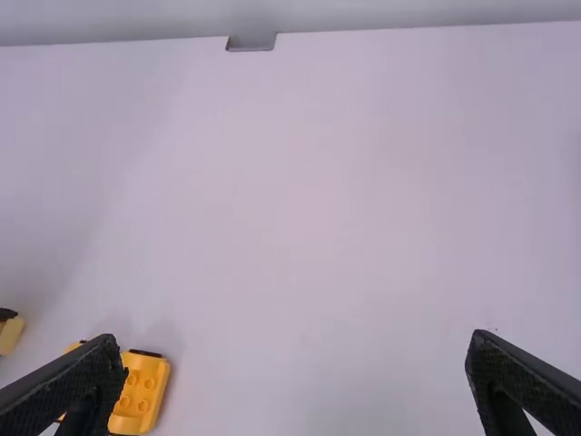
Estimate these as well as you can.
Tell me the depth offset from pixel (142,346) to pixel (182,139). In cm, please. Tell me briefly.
Close to 9.5 centimetres.
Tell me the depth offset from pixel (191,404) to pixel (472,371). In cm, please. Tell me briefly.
Close to -18.9 centimetres.
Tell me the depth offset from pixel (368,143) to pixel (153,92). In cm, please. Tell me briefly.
Close to 8.2 centimetres.
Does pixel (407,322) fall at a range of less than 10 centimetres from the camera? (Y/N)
N
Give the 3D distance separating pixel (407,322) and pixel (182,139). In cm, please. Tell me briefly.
roughly 30.2 centimetres
